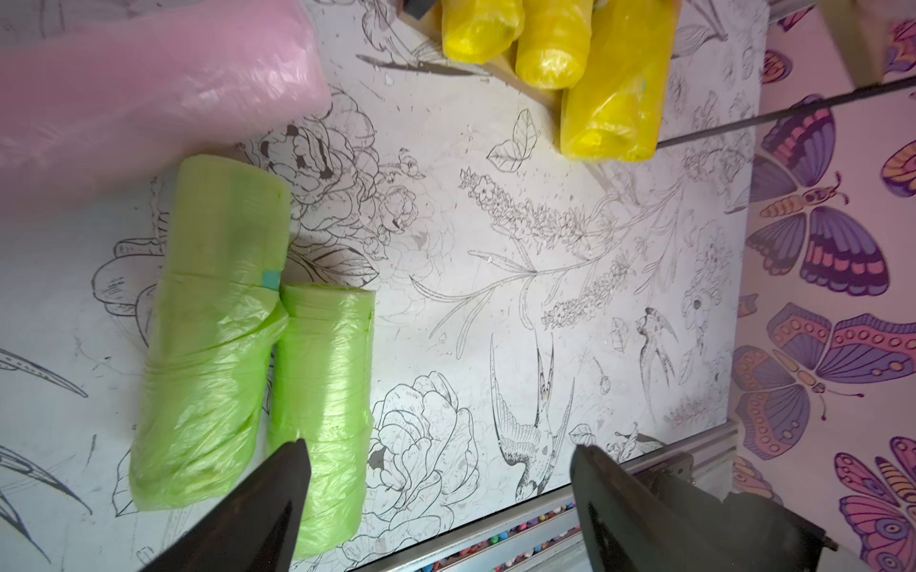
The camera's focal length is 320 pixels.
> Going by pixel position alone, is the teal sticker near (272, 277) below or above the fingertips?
above
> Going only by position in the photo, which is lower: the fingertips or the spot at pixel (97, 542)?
the spot at pixel (97, 542)
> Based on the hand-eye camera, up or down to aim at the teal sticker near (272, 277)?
up
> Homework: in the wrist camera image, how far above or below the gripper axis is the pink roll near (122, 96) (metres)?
up 0.09m
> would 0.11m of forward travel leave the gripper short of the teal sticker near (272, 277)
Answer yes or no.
no
